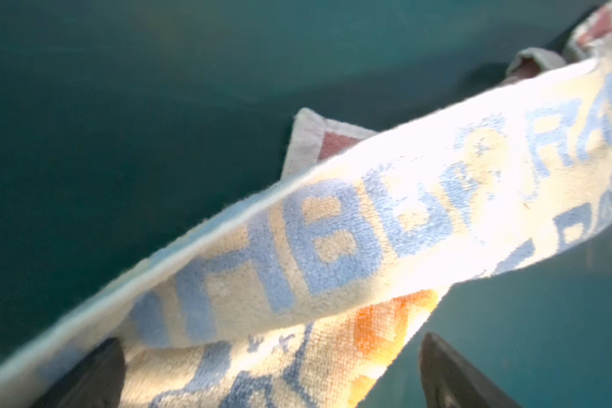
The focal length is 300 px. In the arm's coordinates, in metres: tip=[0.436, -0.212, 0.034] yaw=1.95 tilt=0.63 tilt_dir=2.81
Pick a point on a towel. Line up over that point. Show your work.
Towel: at (263, 317)
Where the gripper would land: (259, 323)
Offset right in the picture ≈ 0.001 m
Offset up in the picture ≈ 0.002 m
Picture right, in the arm's axes = (cos(yaw), sin(yaw)) = (cos(1.95), sin(1.95)) = (-0.370, 0.929)
Picture up, in the arm's axes = (-sin(yaw), cos(yaw)) = (-0.929, -0.370)
Move = offset right × picture right + offset up × picture up = 0.001 × (-0.370, 0.929) + 0.002 × (-0.929, -0.370) = (-0.002, 0.000) m
Goal = tip + move = (0.436, -0.212) + (-0.002, 0.000) = (0.434, -0.212) m
Distance to move = √((-0.002)² + 0.000²) = 0.002 m
Lined up to begin with (within 0.02 m)? 0.002 < 0.02, so yes
